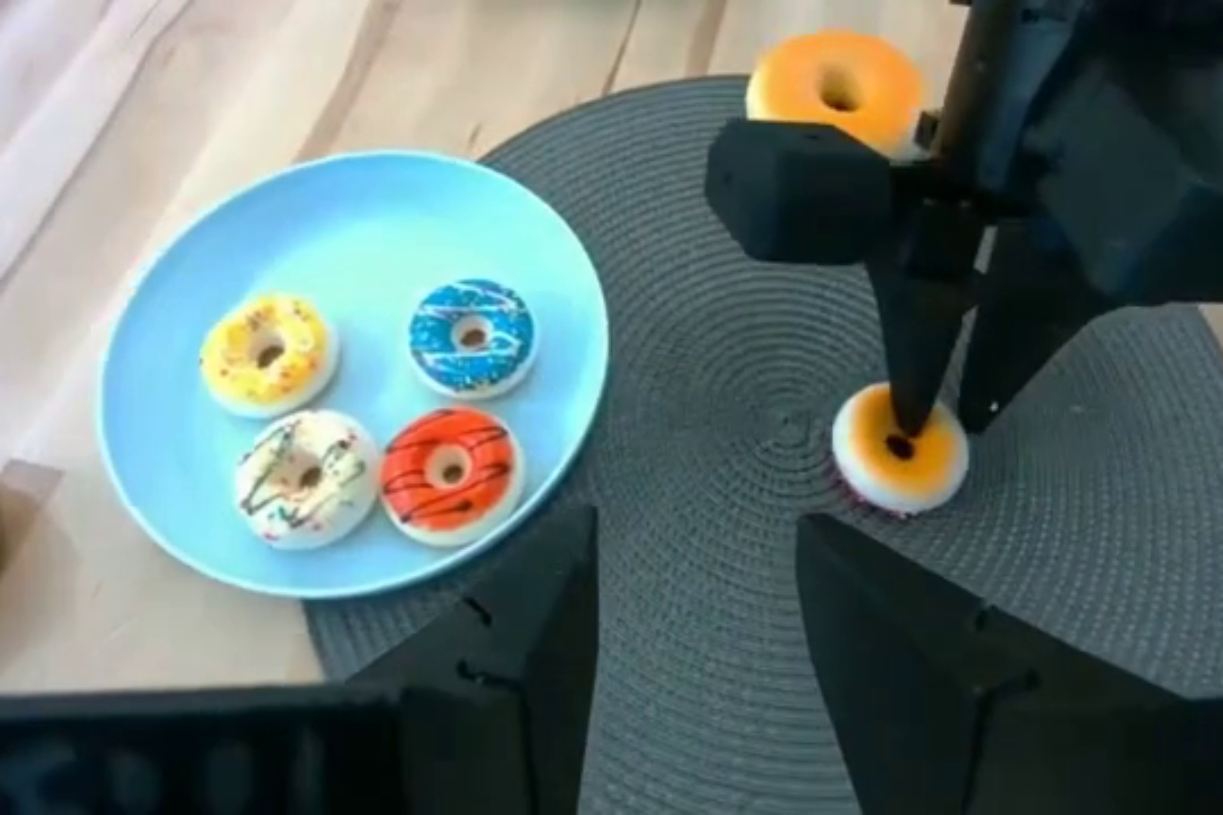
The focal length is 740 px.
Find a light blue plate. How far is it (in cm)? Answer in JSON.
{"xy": [182, 486], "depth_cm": 25.5}
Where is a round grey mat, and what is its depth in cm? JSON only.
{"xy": [679, 339], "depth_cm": 29.9}
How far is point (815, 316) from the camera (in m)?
0.305
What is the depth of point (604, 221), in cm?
32.4
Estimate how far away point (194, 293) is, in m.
0.294
